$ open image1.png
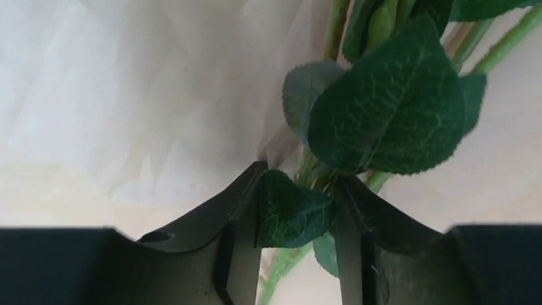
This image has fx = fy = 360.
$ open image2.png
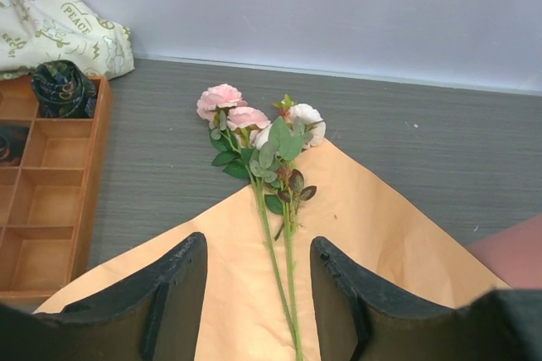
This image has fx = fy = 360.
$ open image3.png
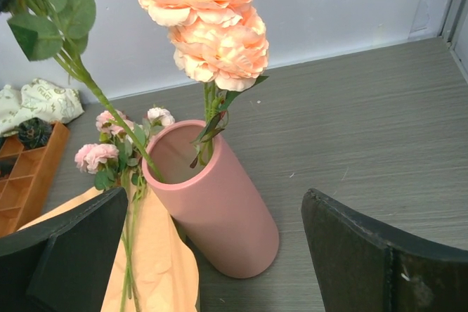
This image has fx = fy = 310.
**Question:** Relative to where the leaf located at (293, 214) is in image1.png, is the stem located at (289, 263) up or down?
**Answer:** down

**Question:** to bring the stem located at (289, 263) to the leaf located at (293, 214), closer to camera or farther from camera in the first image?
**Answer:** closer

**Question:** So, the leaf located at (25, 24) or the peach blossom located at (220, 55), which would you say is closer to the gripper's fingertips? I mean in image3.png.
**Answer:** peach blossom

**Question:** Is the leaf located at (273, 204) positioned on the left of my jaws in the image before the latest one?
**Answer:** no

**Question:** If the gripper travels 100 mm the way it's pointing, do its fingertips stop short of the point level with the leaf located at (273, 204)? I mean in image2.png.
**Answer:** yes

